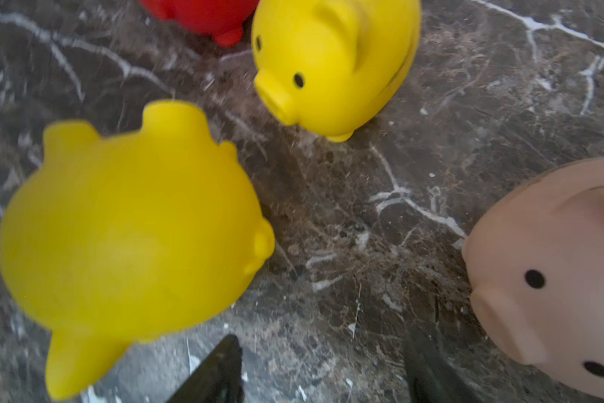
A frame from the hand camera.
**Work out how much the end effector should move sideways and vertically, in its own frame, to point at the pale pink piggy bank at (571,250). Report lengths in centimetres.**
It's 10.2 cm right and 2.7 cm up in the gripper's frame.

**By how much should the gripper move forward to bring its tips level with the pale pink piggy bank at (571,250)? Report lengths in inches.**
0.9 in forward.

